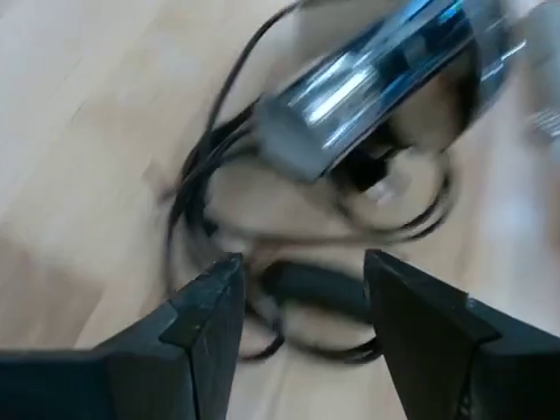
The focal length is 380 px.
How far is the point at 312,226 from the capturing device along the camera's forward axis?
196 mm

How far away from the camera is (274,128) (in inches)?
5.39

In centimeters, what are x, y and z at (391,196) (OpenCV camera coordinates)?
(6.6, -0.8, 22.8)

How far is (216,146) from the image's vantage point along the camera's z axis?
0.179 meters

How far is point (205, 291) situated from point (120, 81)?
0.408 feet

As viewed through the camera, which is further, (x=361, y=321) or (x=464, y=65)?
(x=361, y=321)

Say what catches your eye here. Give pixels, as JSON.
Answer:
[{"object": "cord", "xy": [303, 280]}]

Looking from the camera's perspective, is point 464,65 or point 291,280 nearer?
point 464,65

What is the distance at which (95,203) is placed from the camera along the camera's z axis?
0.484 feet

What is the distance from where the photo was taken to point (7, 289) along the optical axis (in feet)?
0.420

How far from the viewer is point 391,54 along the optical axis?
139mm

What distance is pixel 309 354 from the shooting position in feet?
0.589

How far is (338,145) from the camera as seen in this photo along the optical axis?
0.445 feet

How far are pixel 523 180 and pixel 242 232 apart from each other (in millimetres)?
246

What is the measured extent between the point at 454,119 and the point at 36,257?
0.574 feet

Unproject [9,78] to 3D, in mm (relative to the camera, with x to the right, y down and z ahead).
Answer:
(-104, -51, 142)

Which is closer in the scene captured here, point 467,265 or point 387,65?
point 387,65

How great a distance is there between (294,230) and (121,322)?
8.9 centimetres
